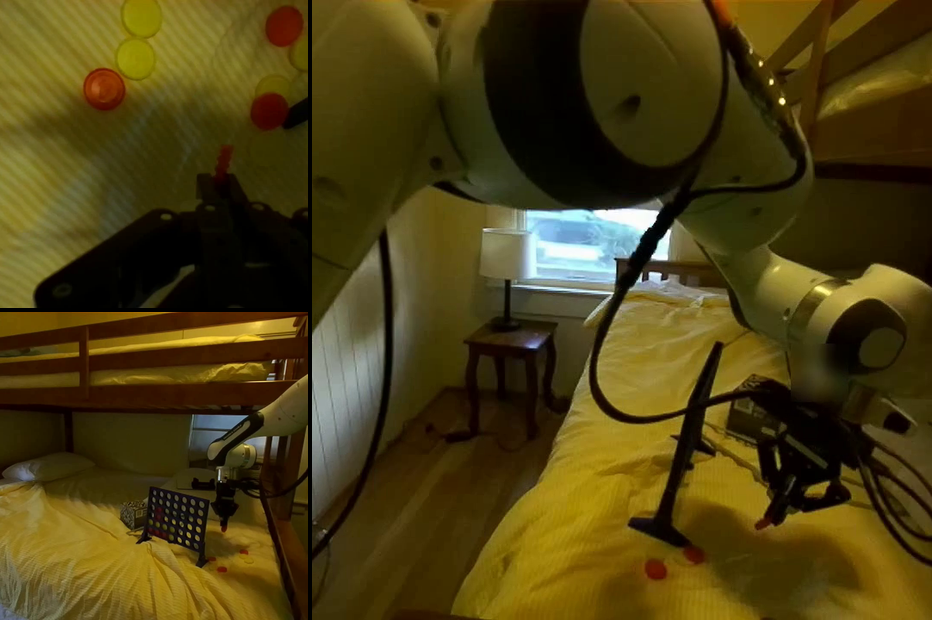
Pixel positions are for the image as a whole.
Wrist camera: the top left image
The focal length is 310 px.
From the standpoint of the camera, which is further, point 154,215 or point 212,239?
point 154,215

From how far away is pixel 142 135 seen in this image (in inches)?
10.23

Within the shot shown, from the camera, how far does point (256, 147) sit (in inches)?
10.89

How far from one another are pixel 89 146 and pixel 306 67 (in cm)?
19.8

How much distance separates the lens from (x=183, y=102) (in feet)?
0.857

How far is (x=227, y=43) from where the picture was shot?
25.9 centimetres

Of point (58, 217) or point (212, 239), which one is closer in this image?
point (212, 239)

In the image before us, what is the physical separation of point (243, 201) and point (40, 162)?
17.4cm

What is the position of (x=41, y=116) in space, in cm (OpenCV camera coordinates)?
(-8.8, -2.9, 24.7)

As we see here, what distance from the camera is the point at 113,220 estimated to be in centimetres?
26.6

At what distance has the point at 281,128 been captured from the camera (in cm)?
27.7

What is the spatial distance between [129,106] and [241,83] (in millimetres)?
97

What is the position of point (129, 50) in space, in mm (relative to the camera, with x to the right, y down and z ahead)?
(-19, -81, 246)

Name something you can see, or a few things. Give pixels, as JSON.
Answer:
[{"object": "red disc", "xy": [225, 158]}]

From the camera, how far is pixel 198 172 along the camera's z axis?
27.1cm

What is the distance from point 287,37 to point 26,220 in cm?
26.4

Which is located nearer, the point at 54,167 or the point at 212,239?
the point at 212,239

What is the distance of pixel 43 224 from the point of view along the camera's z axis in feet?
0.847
